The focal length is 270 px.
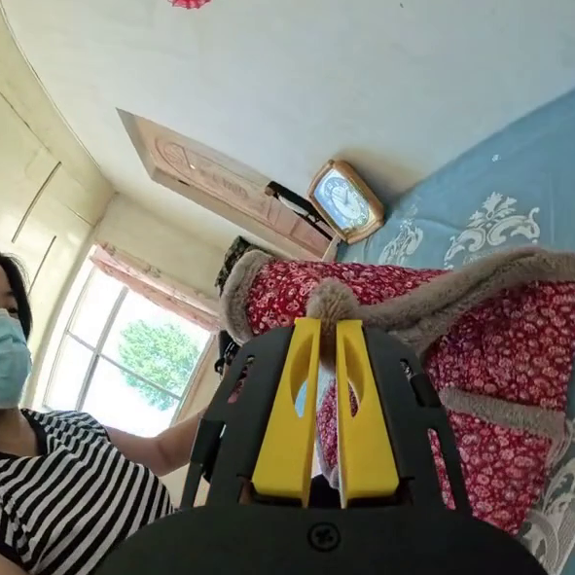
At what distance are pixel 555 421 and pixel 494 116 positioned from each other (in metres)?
0.660

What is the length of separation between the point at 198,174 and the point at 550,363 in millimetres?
1981

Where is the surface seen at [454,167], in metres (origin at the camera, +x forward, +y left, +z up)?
(0.604, -0.424, 0.330)

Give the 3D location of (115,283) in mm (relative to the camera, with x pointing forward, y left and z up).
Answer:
(2861, 1980, 97)

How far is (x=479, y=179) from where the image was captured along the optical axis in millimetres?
474

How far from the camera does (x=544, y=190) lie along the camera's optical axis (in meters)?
0.287

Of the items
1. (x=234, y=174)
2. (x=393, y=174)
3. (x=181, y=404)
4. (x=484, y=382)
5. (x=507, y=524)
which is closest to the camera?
(x=507, y=524)

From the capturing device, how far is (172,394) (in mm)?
2759

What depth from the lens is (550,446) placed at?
0.124 meters

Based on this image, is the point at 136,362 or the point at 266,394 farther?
the point at 136,362

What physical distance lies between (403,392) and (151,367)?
3218 mm

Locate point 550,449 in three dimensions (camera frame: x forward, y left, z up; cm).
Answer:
(12.3, -20.3, -12.0)

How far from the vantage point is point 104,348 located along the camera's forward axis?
9.015ft

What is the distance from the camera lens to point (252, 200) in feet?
5.721

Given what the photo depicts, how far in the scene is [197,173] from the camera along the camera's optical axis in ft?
5.736

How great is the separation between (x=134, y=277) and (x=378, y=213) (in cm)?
268.0

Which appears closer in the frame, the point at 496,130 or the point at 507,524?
the point at 507,524

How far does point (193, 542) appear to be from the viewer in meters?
0.038

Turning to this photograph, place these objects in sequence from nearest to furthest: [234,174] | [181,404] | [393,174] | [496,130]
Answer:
1. [496,130]
2. [393,174]
3. [234,174]
4. [181,404]

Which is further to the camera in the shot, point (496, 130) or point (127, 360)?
point (127, 360)

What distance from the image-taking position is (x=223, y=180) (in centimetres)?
167.1

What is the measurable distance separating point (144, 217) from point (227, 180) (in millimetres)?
1702

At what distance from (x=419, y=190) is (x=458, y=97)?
317 millimetres
